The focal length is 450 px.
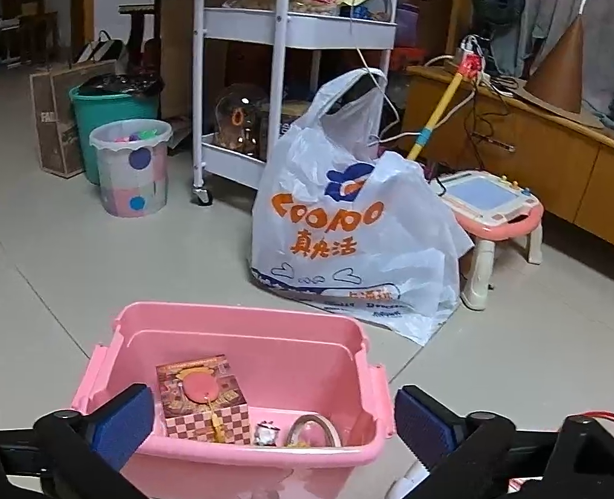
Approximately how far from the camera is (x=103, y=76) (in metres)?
1.07

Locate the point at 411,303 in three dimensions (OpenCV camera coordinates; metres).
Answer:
(0.173, 0.087, 0.727)

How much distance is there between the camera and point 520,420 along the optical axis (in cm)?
58.1

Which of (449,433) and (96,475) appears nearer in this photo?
(96,475)

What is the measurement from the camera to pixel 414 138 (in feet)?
3.40

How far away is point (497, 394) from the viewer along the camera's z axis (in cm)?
62.3

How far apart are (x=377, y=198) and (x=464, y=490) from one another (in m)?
0.62

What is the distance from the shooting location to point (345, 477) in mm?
389

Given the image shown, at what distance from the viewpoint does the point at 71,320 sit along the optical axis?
65.6 cm

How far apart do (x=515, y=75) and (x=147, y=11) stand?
150.4 centimetres

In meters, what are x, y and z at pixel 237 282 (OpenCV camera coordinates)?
(-0.125, 0.058, 0.797)

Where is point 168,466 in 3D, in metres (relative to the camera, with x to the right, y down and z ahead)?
(-0.127, 0.202, 0.370)

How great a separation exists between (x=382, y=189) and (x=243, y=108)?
0.39 metres

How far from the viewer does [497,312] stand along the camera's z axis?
0.81 meters

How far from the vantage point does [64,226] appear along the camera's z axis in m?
0.90

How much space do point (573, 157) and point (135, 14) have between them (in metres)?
1.83

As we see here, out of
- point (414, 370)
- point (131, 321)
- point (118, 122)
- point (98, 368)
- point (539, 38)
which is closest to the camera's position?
point (98, 368)

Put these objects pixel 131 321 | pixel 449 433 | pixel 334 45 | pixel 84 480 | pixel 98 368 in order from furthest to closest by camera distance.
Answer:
1. pixel 334 45
2. pixel 131 321
3. pixel 98 368
4. pixel 449 433
5. pixel 84 480

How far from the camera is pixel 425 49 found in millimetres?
1488

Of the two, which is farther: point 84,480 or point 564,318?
point 564,318

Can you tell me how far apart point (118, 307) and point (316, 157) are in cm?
41.0

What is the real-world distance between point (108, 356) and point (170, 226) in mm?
560

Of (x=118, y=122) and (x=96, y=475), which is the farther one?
(x=118, y=122)
